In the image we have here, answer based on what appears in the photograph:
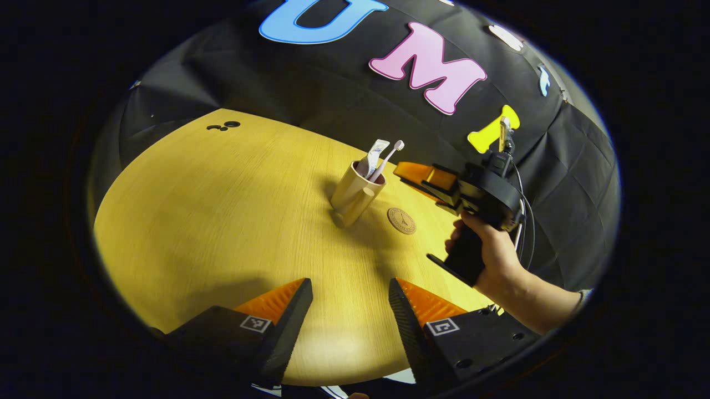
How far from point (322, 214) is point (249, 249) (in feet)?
0.52

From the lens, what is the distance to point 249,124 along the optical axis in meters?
0.44

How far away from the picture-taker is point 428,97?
442mm

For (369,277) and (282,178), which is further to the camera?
(282,178)

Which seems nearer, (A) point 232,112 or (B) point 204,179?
(B) point 204,179

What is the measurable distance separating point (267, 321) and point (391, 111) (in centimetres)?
63.0

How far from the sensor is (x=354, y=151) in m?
0.62

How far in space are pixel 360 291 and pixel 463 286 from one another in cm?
33.9

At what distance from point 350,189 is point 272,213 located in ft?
0.49

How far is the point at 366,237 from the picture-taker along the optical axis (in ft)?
1.13

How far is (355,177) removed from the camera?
318mm

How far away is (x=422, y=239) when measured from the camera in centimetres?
42.6

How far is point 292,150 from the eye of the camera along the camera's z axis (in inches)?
17.45

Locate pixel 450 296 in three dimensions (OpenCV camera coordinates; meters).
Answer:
(0.223, 0.242, 0.316)

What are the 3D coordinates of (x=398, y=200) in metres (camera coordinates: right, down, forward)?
(0.131, -0.013, 0.510)

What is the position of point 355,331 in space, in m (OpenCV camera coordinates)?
(0.002, 0.207, 0.192)

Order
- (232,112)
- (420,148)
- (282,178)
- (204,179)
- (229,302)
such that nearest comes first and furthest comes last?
(229,302), (204,179), (282,178), (232,112), (420,148)

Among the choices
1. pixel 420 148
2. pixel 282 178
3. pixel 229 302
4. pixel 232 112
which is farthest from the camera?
pixel 420 148

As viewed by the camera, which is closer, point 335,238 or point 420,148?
point 335,238

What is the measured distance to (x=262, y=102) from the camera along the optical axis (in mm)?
446

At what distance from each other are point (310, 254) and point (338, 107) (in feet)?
1.64

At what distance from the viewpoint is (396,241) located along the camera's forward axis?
14.84 inches

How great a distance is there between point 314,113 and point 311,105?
0.123ft
